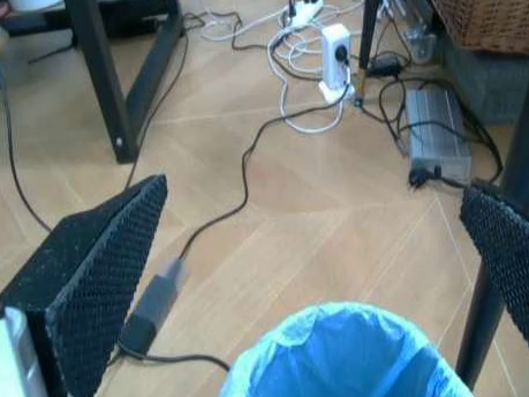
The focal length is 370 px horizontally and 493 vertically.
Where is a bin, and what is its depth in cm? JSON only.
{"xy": [352, 382], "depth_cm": 47.0}
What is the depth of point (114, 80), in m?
1.000
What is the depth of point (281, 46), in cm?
149.4
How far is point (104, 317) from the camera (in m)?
0.096
